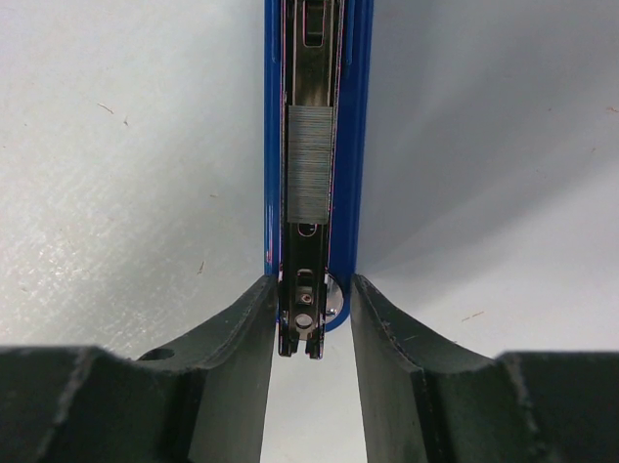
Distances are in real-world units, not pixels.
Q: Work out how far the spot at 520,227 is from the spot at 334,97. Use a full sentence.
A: distance from the spot at 520,227 to the spot at 334,97 is roughly 90 millimetres
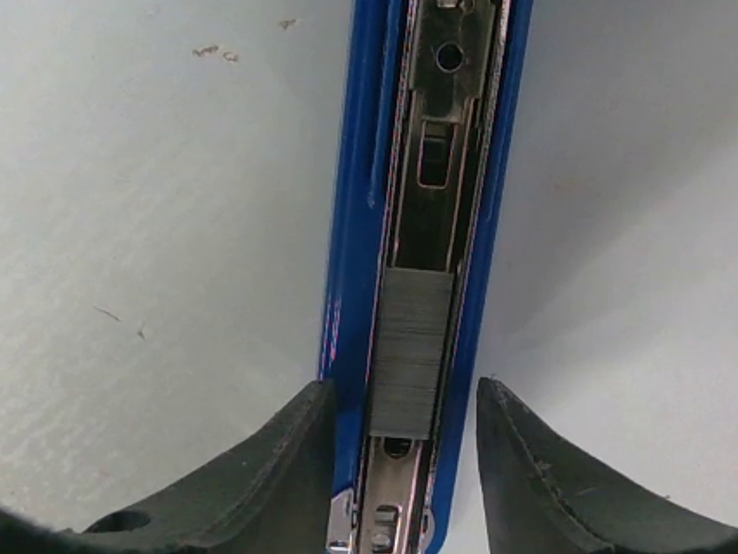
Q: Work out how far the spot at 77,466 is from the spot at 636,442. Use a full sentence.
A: distance from the spot at 77,466 to the spot at 636,442 is roughly 142 millimetres
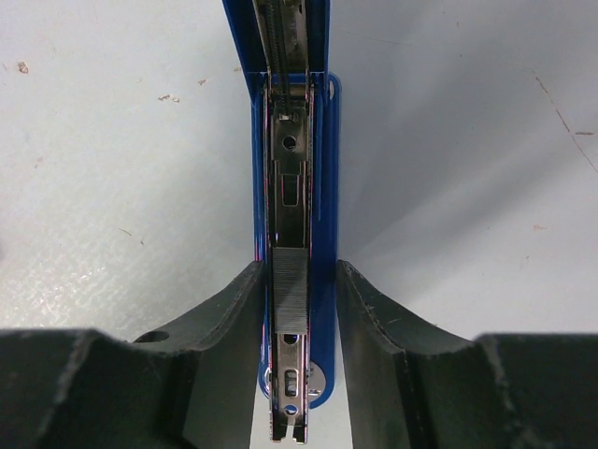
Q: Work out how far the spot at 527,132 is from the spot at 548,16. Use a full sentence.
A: distance from the spot at 527,132 to the spot at 548,16 is roughly 38 millimetres
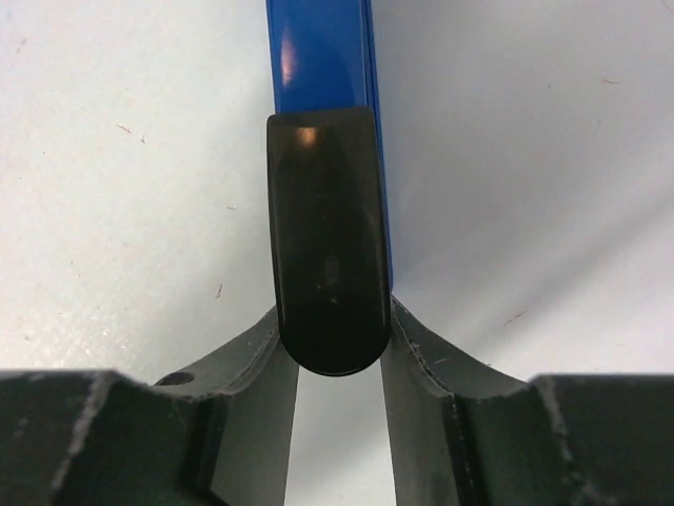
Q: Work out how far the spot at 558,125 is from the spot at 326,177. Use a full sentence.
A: distance from the spot at 558,125 to the spot at 326,177 is roughly 98 millimetres
